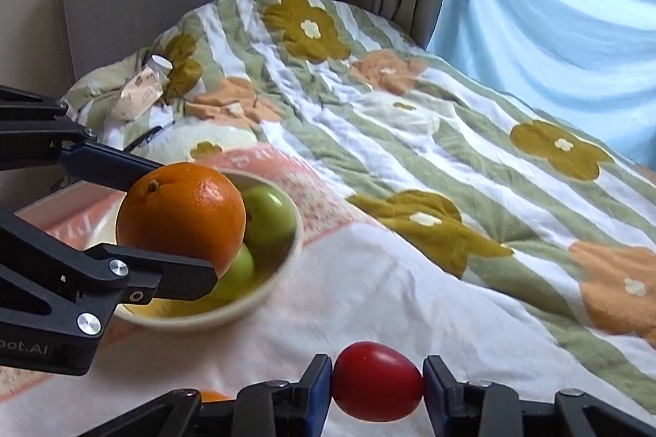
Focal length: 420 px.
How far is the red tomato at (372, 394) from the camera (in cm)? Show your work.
Actual size: about 2.6 cm
Opposite edges: (363, 419), (391, 349)
Apparent size = sqrt((391 - 363)^2 + (419 - 349)^2) = 75 px
Depth = focal length * actual size / apparent size = 420 * 2.6 / 75 = 14.6 cm
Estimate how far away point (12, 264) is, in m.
0.09
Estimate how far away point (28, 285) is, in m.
0.08
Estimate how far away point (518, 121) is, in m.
1.04
